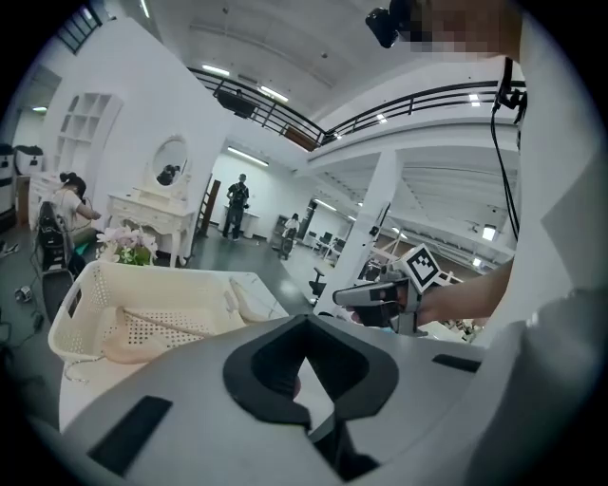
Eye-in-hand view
What's the distance to the point at (269, 262) from the camera position? Round it. Use a full sentence.

The point at (269, 262) is at a depth of 3.1 m.

Depth check: which is nearer the camera, the point at (391, 197) or the point at (269, 251)? Use a full sentence.

Comparing the point at (391, 197) with the point at (269, 251), the nearer to the camera is the point at (391, 197).

Estimate the distance from the camera to the point at (290, 165). Round it. Use a full sentence.

The point at (290, 165) is at a depth of 3.6 m.

Quick one: depth of the point at (245, 118)? Round it. Use a full sentence.

The distance from the camera to the point at (245, 118) comes out to 2.7 m.

Is the separation between the point at (180, 198) and the camera under 3 m?

Yep.

The point at (312, 144) — depth? Round it. Use a full sentence.

Relative to the camera, the point at (312, 144) sits at a depth of 3.4 m.

Distance between the point at (245, 118) and the point at (312, 144) please
Round it. Use a full sentence.

The estimated distance from the point at (312, 144) to the point at (245, 118) is 1.8 m.

